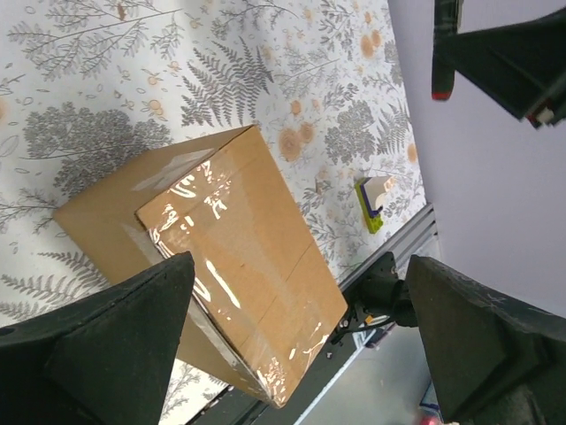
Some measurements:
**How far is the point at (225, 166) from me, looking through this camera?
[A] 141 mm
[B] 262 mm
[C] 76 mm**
B

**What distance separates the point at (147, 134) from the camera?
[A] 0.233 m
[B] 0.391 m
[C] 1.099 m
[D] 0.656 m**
B

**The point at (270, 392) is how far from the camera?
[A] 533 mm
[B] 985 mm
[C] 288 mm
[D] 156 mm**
C

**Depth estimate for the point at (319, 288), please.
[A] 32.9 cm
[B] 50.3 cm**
A

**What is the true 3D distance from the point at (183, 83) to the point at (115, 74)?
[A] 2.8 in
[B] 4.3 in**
A

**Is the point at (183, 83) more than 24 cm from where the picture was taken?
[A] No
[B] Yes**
B

